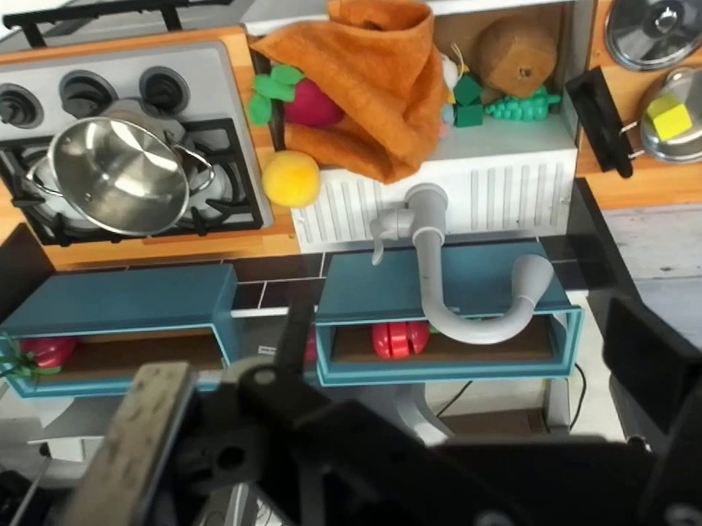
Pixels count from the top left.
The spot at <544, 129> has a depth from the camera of 57.8 cm.
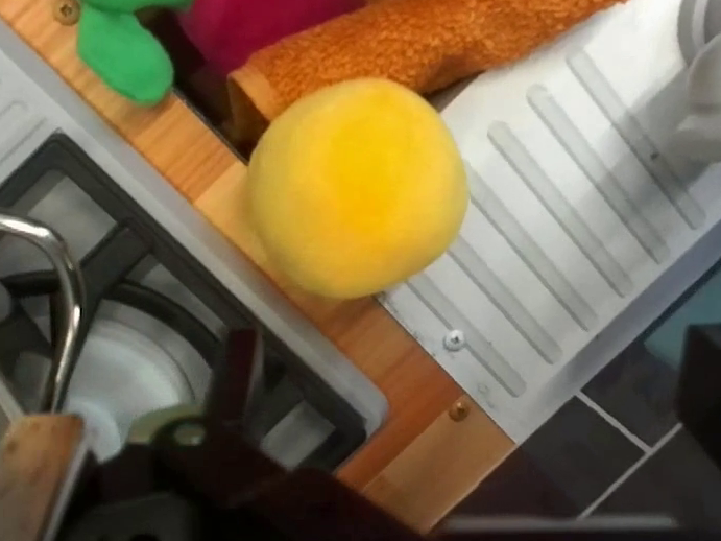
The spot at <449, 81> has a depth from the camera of 24.8 cm.
